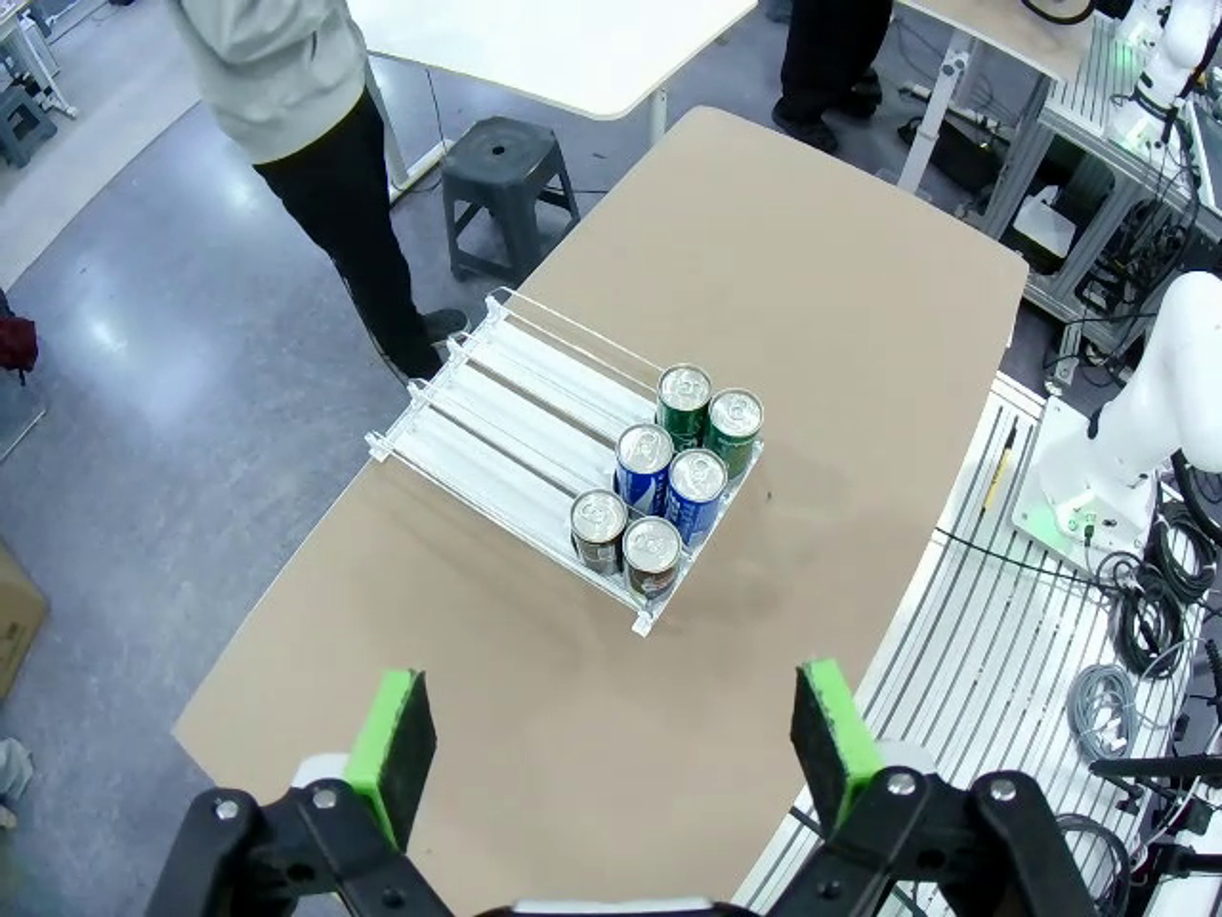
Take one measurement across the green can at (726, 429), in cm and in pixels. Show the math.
Actual size ≈ 4.4 cm
Edges: (709, 424), (754, 439)
Size in pixels = √((754 - 709)² + (439 - 424)²) = 47 px
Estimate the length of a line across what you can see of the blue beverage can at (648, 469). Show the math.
Actual size ≈ 4.4 cm
Edges: (617, 469), (667, 469)
Size in pixels = 667 - 617 = 50 px
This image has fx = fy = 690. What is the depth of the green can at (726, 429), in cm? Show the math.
Distance from the camera = focal length · actual size / size in pixels = 690 · 4.4 / 47 = 64.6 cm
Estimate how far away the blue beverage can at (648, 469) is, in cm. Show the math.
Distance from the camera = focal length · actual size / size in pixels = 690 · 4.4 / 50 = 60.7 cm
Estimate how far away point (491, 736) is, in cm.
64.6
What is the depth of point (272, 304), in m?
2.004
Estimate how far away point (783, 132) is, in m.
2.271
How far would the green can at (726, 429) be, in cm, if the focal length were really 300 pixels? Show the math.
Distance from the camera = focal length · actual size / size in pixels = 300 · 4.4 / 47 = 28.1 cm
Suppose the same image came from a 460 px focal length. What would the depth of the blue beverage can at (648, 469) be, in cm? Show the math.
Distance from the camera = focal length · actual size / size in pixels = 460 · 4.4 / 50 = 40.5 cm
